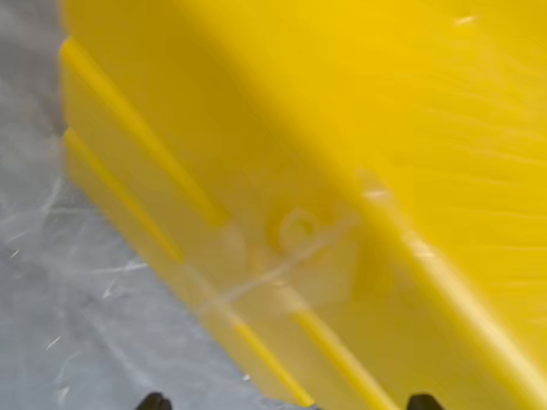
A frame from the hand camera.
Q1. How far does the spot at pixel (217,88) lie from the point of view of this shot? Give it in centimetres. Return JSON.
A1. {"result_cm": 11.0}

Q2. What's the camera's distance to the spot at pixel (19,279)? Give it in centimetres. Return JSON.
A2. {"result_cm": 25.6}

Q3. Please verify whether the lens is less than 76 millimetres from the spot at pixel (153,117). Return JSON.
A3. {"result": false}

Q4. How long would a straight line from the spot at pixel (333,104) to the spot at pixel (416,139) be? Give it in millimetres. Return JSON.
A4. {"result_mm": 29}

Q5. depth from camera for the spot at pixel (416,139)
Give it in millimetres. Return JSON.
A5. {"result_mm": 116}

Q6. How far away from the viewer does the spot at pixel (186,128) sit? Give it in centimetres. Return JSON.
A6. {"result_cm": 13.5}

